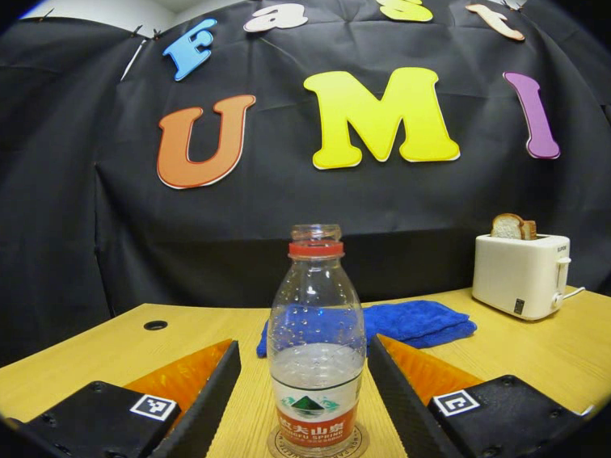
**Question:** Compare the depth of the spot at (144,275) and the spot at (457,106). Which is farther?
A) the spot at (144,275)
B) the spot at (457,106)
**Answer:** A

**Question:** The spot at (519,291) is how far from the spot at (144,275)?
A) 1.779 m
B) 0.878 m
**Answer:** B

**Question:** Of the spot at (85,220) and the spot at (519,291), is the latter farther from the camera?
A) No
B) Yes
**Answer:** A

**Question:** Please give distance of the spot at (196,58) from the spot at (515,274).
A) 1.083 m
B) 2.449 m
C) 3.682 m
D) 1.628 m
**Answer:** A

**Question:** The spot at (254,275) and the spot at (515,274): which one is nearer to the camera?
A) the spot at (254,275)
B) the spot at (515,274)
**Answer:** B

**Question:** Distance of the spot at (196,58) from the lens?
A) 0.359 m
B) 0.628 m
**Answer:** B

**Question:** For the log: distance between the spot at (85,220) and the spot at (254,275)?
A) 0.558 m
B) 1.116 m
C) 0.279 m
**Answer:** A

